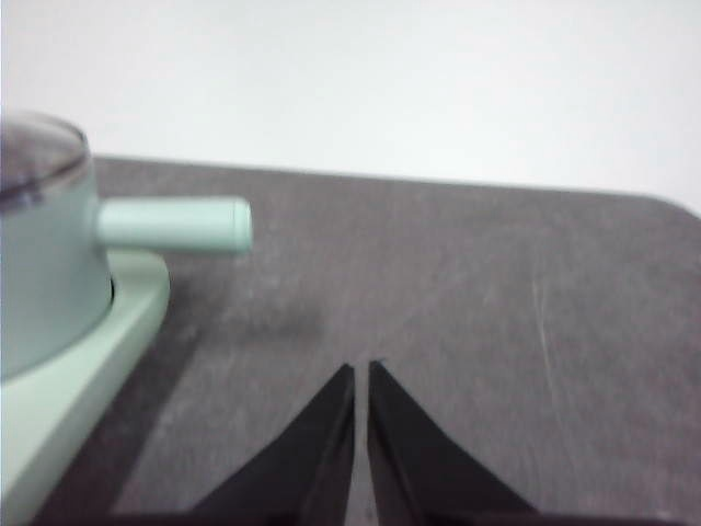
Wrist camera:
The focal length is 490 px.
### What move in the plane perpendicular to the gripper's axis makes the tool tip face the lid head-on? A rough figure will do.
Shift 15 cm left and 3 cm up.

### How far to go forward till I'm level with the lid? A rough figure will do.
About 13 cm, forward only.

